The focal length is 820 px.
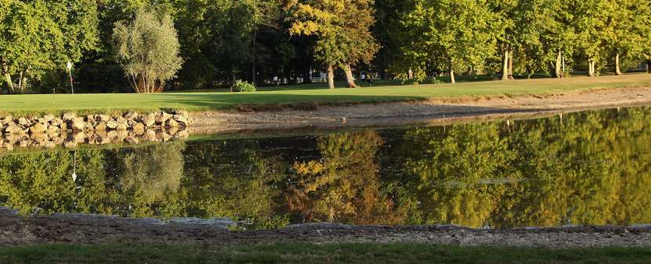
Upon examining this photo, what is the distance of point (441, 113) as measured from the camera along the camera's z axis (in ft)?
160

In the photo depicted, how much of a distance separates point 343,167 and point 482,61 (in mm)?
45305

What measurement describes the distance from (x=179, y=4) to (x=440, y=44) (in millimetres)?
23556

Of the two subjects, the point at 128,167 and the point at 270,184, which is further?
the point at 128,167

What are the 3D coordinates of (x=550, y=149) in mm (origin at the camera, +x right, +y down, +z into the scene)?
(7931, 599, 29759)

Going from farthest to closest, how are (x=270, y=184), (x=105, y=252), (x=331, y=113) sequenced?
1. (x=331, y=113)
2. (x=270, y=184)
3. (x=105, y=252)

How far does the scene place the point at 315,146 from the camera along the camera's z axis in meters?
33.1

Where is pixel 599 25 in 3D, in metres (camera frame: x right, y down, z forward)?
(23.91, -9.38, 73.57)

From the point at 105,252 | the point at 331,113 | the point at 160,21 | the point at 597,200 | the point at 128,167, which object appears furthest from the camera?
the point at 160,21

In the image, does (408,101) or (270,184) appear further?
(408,101)

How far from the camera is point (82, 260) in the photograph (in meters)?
11.6

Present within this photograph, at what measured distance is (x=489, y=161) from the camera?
26970 millimetres

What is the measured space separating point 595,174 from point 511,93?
32.9 m

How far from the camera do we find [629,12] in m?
74.2

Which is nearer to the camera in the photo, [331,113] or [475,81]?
[331,113]

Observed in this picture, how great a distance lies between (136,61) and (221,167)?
38.5m

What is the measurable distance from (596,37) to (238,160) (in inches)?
2081

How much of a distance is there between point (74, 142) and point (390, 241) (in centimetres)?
2722

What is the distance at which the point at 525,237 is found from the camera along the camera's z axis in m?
14.6

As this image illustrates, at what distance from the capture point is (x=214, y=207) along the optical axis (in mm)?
19640

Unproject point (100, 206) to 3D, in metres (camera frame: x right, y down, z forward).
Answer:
(-5.55, 1.85, 20.01)

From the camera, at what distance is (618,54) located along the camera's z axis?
3065 inches

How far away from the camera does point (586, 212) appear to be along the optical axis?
1792 centimetres
